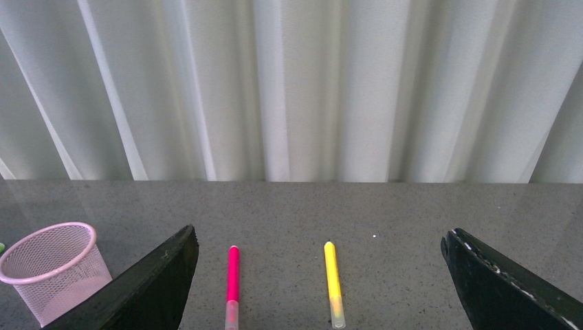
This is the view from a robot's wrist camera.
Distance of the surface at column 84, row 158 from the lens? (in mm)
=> about 570 mm
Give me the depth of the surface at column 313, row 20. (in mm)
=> about 444 mm
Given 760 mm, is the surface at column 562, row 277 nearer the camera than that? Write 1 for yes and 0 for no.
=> 1
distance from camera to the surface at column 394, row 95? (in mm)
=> about 484 mm
